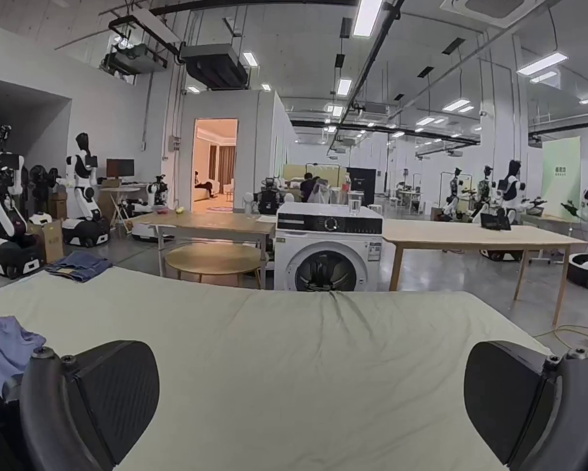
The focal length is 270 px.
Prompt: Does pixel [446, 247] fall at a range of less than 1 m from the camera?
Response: no

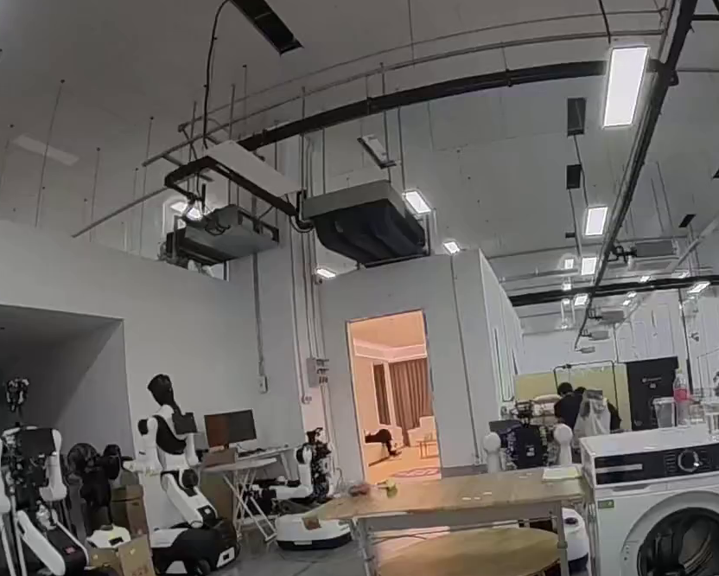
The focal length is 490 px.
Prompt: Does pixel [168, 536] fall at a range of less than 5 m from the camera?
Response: yes

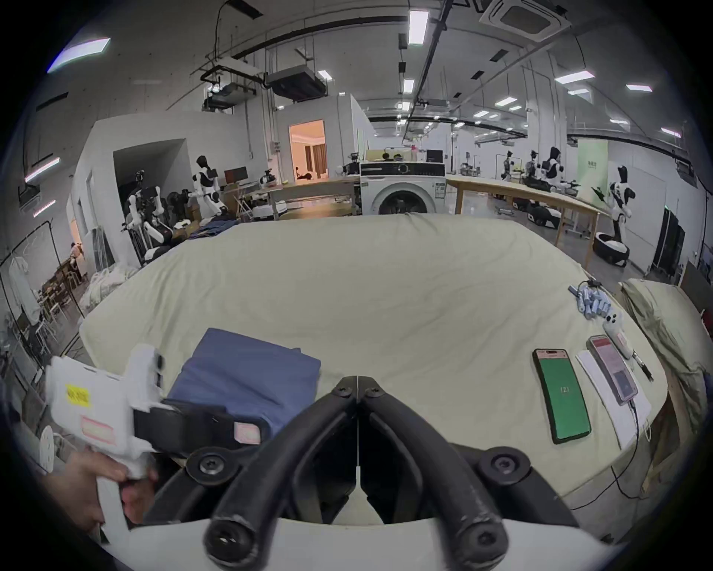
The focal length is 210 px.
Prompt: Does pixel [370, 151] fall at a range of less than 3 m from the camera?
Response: no

